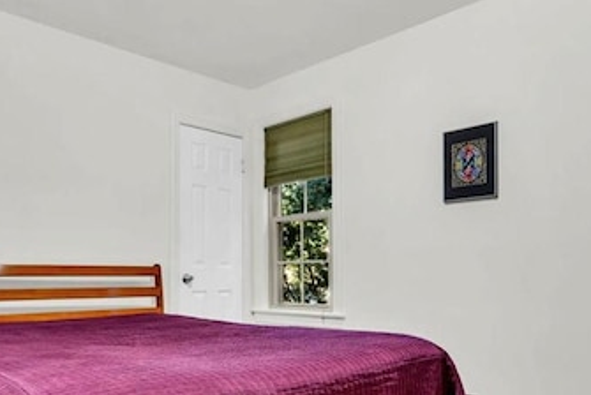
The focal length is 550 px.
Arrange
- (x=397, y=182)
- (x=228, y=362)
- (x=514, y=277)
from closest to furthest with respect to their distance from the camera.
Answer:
(x=228, y=362) < (x=514, y=277) < (x=397, y=182)

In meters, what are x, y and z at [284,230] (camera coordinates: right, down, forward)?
(-0.10, 0.28, 4.50)

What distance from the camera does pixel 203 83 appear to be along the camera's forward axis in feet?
14.5

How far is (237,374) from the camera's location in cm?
133

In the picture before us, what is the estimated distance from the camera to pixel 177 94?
4187mm

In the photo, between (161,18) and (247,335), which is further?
(161,18)

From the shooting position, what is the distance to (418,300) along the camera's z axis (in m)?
3.43

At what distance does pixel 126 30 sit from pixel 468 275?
260 cm

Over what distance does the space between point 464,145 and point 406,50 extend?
783 millimetres

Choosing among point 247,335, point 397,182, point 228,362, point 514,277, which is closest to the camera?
point 228,362

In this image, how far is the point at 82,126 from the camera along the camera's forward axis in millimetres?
3538

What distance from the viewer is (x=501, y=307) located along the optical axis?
3.08 meters

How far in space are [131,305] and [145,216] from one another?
2.11 feet

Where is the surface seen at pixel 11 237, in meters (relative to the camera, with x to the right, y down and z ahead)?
(-1.67, 0.23, 3.09)

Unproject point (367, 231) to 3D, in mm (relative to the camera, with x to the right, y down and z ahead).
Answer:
(475, 241, 3743)

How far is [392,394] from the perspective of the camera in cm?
167

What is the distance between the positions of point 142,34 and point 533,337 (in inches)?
116

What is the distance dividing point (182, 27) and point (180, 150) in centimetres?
95

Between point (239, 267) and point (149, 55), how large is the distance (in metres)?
1.75

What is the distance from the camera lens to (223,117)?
4516 millimetres

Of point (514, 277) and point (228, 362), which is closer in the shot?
point (228, 362)

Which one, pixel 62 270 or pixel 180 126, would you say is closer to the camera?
pixel 62 270

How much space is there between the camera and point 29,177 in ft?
10.5
